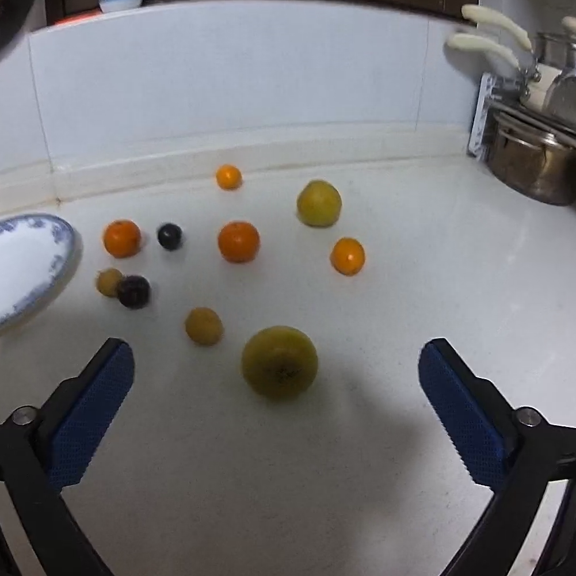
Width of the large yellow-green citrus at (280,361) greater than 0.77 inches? Yep.
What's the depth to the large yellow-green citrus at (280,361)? 8.0 inches.
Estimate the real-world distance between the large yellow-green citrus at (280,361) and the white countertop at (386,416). 3.3 inches.
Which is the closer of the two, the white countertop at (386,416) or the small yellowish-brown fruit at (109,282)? The white countertop.
